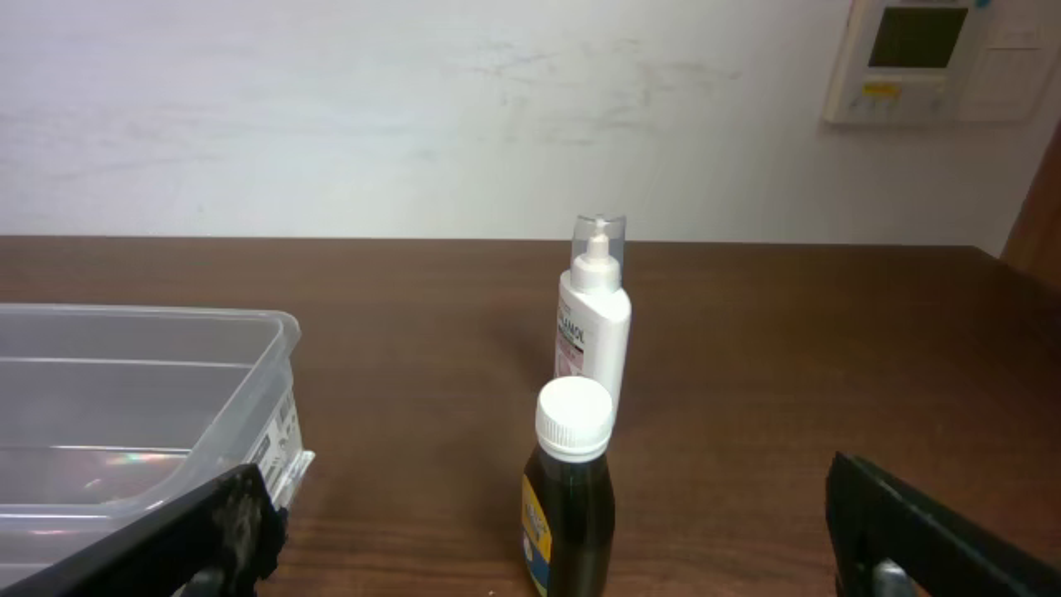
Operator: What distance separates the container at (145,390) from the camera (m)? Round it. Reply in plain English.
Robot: The range from the camera to the container at (145,390) is 0.33 m.
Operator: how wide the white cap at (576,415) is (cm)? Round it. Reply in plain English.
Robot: The white cap at (576,415) is approximately 3 cm in width.
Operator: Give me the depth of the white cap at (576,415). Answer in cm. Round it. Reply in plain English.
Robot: The white cap at (576,415) sits 20 cm from the camera.
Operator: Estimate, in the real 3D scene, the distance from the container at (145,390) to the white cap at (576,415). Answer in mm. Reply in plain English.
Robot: The distance of the container at (145,390) from the white cap at (576,415) is about 287 mm.
